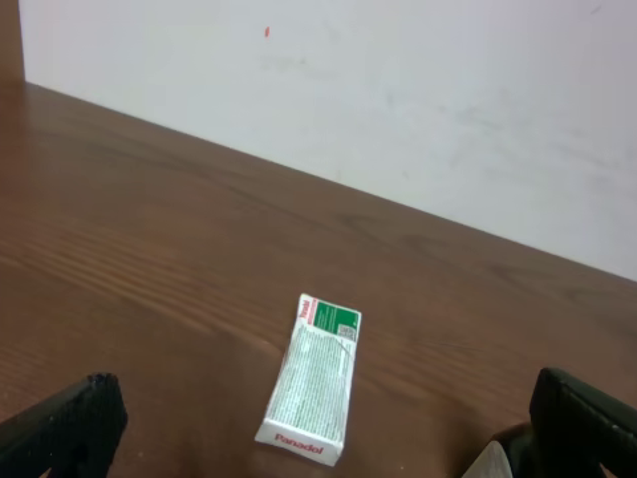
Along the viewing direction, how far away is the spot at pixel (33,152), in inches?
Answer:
18.9 inches.
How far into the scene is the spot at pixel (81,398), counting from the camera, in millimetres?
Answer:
80 millimetres.
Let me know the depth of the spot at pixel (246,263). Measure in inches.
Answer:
16.1 inches.
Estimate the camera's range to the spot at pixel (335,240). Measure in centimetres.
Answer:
48.6 centimetres.
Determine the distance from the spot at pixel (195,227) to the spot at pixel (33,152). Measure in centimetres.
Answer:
21.6 centimetres.
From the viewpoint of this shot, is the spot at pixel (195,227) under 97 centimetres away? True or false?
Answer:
True.
